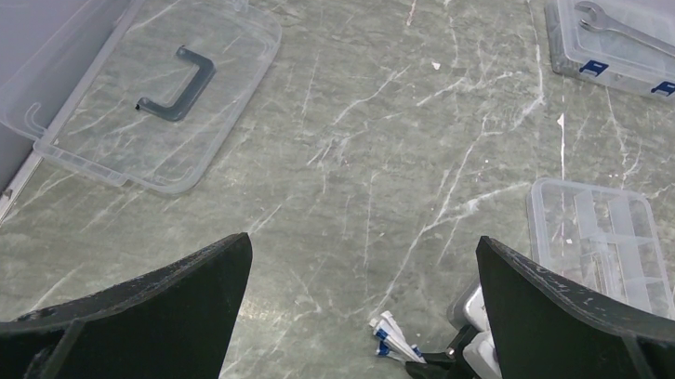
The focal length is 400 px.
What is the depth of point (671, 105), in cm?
58.5
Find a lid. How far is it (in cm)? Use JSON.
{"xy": [167, 8], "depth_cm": 42.4}
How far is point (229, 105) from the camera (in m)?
0.401
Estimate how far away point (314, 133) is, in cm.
41.4
